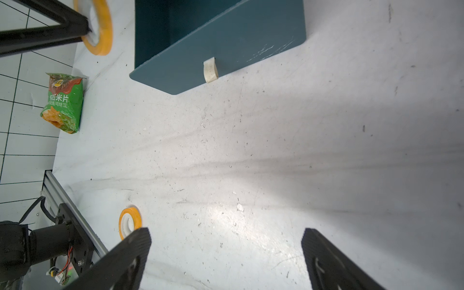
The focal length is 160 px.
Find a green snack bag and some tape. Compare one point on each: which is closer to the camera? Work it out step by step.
Green snack bag: at (60, 113), depth ≈ 41.4 cm
Tape: at (129, 218), depth ≈ 27.6 cm
Depths: 27.6 < 41.4
Closer to the camera: tape
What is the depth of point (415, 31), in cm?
11.9
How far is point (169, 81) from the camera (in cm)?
20.7
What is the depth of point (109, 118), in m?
0.347
